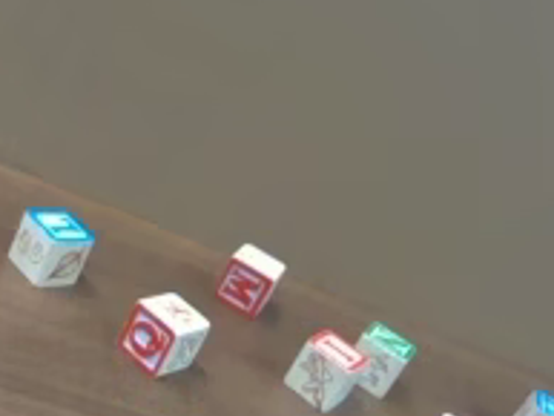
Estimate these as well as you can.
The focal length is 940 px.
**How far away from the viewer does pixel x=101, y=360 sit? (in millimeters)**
Depth: 450mm.

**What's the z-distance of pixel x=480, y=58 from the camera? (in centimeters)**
Roughly 61.2cm.

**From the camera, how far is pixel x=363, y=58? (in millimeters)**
Depth: 604mm.

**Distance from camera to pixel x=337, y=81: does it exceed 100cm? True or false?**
false

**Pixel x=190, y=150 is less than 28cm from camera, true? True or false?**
false

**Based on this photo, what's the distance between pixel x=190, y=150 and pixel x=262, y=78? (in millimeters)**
Best guess: 65mm.

